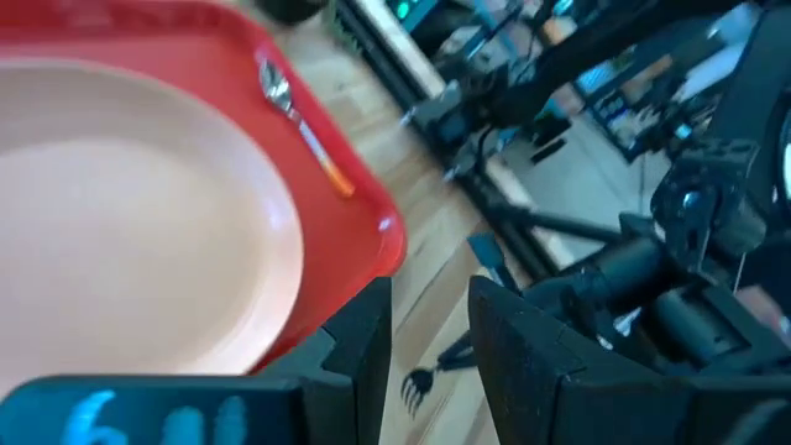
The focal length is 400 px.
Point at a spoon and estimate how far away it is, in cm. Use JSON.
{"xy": [276, 87], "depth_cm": 44.3}
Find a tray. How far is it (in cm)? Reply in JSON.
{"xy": [188, 42], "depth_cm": 40.7}
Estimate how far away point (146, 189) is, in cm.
30.8
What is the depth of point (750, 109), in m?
0.298
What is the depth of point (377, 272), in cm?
41.4
